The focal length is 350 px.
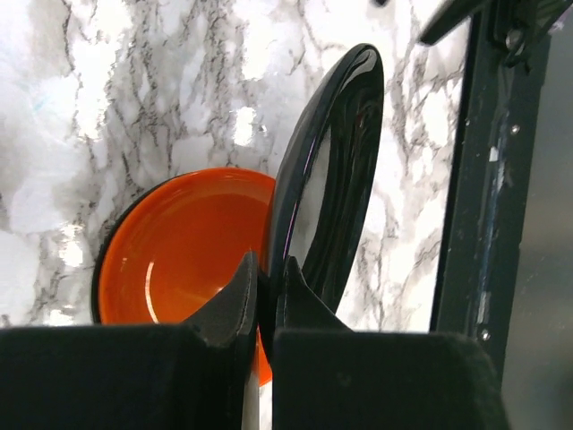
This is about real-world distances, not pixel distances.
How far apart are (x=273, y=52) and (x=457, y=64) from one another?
0.214 m

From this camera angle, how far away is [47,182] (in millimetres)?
204

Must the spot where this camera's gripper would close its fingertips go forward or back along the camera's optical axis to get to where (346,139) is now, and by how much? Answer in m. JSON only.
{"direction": "forward", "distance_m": 0.030}

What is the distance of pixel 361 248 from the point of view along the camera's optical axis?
1.027 ft

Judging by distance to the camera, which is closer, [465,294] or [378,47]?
[378,47]

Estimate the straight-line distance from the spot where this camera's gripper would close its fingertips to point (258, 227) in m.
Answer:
0.097

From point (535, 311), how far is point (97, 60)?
53.7 centimetres

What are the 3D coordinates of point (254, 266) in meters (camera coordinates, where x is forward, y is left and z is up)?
(0.127, 0.012, -0.017)

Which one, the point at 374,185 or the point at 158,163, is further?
the point at 374,185

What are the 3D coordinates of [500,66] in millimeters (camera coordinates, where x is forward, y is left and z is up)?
(392, -238, 172)

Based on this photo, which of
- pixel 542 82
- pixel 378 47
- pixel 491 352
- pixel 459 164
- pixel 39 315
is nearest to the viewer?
pixel 39 315

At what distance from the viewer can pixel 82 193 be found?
0.697ft

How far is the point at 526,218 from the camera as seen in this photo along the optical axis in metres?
0.427

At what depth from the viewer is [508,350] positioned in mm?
420

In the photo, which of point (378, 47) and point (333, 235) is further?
point (378, 47)

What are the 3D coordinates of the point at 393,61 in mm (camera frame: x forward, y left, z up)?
(322, -97, 146)

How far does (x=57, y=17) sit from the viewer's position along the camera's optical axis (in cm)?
20.3

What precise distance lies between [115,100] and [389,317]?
289mm

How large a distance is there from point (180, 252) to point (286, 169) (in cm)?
12.9

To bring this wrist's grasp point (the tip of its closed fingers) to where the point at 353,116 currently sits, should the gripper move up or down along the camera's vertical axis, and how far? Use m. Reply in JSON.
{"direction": "up", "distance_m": 0.071}

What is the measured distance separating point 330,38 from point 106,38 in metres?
0.171

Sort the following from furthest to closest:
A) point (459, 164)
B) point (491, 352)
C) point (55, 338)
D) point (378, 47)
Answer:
point (491, 352) → point (459, 164) → point (378, 47) → point (55, 338)

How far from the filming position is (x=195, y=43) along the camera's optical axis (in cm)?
24.0

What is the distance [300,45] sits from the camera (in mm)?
277

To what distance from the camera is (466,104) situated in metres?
0.371

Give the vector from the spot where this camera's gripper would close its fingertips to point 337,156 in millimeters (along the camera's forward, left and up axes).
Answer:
(29, -31, 51)

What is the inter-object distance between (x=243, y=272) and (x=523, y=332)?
0.458 m
